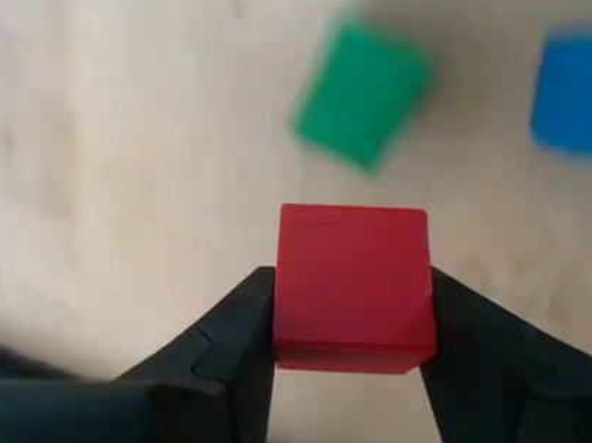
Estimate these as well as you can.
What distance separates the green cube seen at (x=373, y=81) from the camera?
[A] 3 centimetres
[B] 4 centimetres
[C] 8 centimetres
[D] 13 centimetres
[D] 13 centimetres
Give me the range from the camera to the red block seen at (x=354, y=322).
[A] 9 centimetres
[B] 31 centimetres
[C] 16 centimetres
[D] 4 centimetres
[A] 9 centimetres
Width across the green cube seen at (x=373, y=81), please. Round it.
3 centimetres
